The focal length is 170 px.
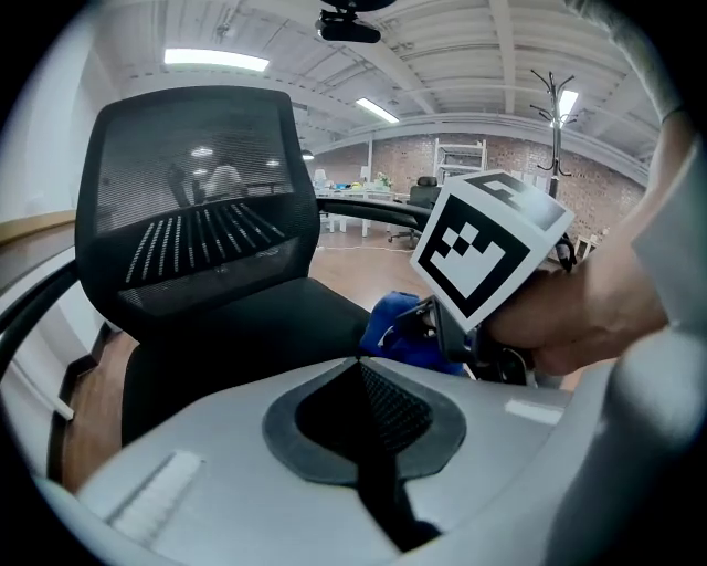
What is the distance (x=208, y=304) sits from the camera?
0.292 m

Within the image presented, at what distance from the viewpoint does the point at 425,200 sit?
230.2cm

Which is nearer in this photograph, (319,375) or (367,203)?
(319,375)

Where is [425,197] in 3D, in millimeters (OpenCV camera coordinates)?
(1101, -1271, 2315)

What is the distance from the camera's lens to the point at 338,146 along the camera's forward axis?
4488mm

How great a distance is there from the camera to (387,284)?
1.388 metres

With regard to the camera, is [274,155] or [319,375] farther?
[274,155]

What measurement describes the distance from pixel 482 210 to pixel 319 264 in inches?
66.11

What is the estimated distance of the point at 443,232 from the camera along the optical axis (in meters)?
0.089

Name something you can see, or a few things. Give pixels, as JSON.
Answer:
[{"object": "mesh backrest", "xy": [199, 199]}]

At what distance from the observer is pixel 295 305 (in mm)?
346

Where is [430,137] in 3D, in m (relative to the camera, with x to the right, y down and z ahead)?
(1.839, -3.455, 3.119)

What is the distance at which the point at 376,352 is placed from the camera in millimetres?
232

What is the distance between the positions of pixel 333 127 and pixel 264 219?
538.9cm

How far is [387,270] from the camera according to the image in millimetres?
1628

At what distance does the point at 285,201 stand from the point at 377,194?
265.4 centimetres

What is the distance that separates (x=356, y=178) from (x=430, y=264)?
5485 millimetres

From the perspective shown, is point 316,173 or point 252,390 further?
point 316,173
